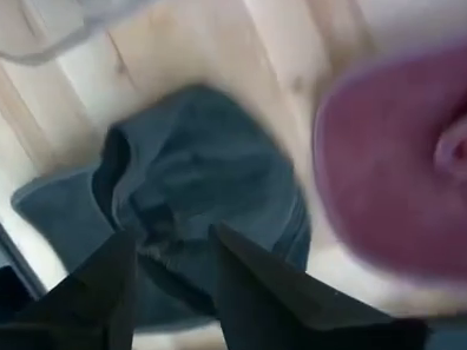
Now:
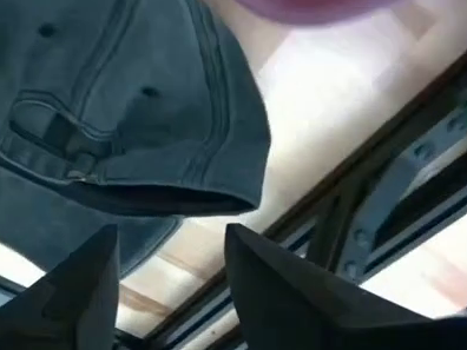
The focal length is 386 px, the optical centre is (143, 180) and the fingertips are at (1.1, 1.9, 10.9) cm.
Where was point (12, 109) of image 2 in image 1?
[142, 186]
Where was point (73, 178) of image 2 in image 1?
[152, 248]
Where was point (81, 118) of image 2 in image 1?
[184, 220]
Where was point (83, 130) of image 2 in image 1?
[178, 225]
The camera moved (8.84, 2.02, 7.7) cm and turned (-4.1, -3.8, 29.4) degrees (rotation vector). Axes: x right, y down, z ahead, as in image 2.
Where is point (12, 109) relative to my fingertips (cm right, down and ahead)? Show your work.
Same point in image 1: (142, 186)
Lens distortion: small
With the camera's turn undone = (142, 186) rotated by (4.1, 3.8, -29.4) degrees = (163, 153)
Parallax in x = 163 - 12 = 151 px
Pixels from centre = 163 - 143 = 20 px
Depth = (focal length * move right - pixels from centre * move ahead) / parallax = (386 * 8.84 - 20 * 7.7) / 151 = (3412.24 - 154) / 151 = 3258.24 / 151 = 21.6 cm
Right of the camera = (x - centre x) * depth / focal length = (12 - 143) * 21.6 / 386 = -7.3 cm
Down from the camera = (y - centre y) * depth / focal length = (109 - 180) * 21.6 / 386 = -4.0 cm
From the fingertips = (right, down, depth) - fingertips = (-7.3, -4.0, 21.6) - (1.1, 1.9, 10.9) = (-8.4, -5.9, 10.7) cm
Between the fingers? no
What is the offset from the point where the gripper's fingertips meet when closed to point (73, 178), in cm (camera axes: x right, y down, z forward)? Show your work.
Same point in image 1: (152, 248)
Lens distortion: small
With the camera's turn undone = (152, 248) rotated by (4.1, 3.8, -29.4) degrees = (202, 202)
Parallax in x = 202 - 73 = 129 px
Pixels from centre = 202 - 143 = 59 px
Depth = (focal length * move right - pixels from centre * move ahead) / parallax = (386 * 8.84 - 59 * 7.7) / 129 = (3412.24 - 454.3) / 129 = 2957.94 / 129 = 22.9 cm
Right of the camera = (x - centre x) * depth / focal length = (73 - 143) * 22.9 / 386 = -4.2 cm
Down from the camera = (y - centre y) * depth / focal length = (178 - 180) * 22.9 / 386 = -0.1 cm
From the fingertips = (right, down, depth) - fingertips = (-4.2, -0.1, 22.9) - (1.1, 1.9, 10.9) = (-5.3, -2.0, 12.0) cm
Between the fingers? no
